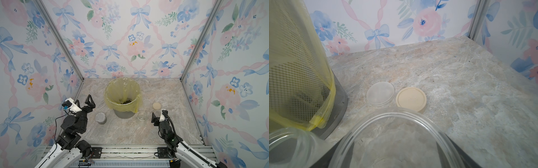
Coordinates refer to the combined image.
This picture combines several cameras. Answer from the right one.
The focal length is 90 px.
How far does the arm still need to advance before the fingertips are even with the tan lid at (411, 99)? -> 143 millimetres.
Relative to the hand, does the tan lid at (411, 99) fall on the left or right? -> Right.
